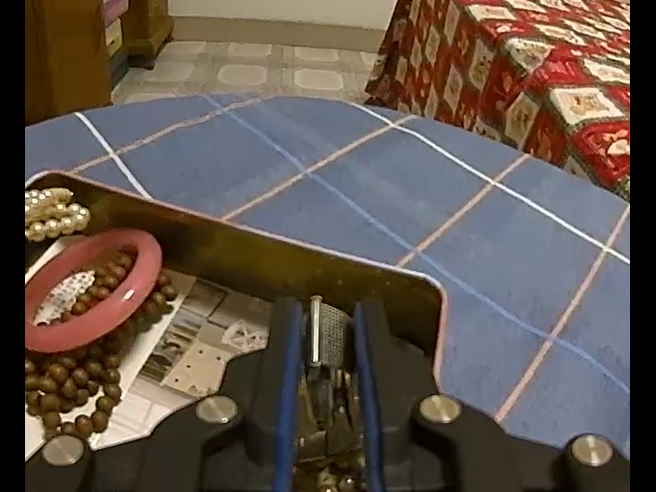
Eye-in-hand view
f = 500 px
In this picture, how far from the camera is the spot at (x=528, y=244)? About 287 mm.
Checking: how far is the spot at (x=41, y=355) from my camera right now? About 179 mm.
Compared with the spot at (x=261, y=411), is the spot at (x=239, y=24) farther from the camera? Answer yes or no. Yes.
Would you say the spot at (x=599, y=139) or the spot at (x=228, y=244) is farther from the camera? The spot at (x=599, y=139).
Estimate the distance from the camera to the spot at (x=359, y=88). About 1848 mm.
